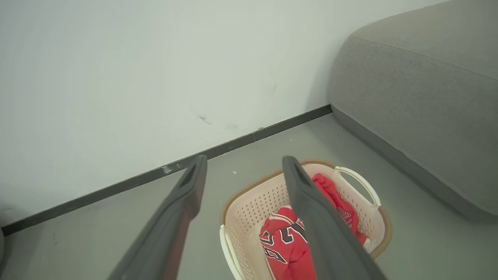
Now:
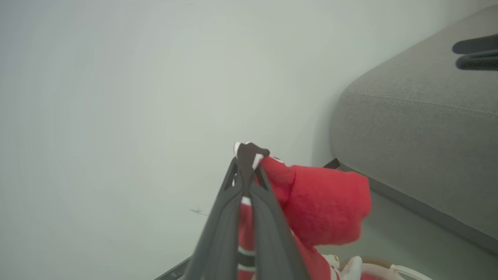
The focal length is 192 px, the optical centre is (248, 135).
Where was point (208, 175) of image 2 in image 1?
[216, 89]
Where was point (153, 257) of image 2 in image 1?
[164, 146]
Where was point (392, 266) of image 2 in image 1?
[336, 167]
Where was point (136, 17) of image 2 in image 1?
out of view
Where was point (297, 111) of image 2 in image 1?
[303, 48]
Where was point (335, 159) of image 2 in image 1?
[328, 105]
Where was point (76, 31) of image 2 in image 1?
out of view
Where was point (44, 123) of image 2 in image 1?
[93, 13]
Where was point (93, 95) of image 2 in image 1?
out of view
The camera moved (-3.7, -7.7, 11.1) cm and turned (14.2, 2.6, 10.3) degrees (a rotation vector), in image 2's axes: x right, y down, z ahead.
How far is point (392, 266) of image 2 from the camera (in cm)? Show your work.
In image 1: (336, 167)
Lens distortion: too large to triangulate
Depth ≈ 30.1 cm
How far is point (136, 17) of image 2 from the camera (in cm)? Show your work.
In image 1: out of view, so can't triangulate
Depth ≈ 32.3 cm
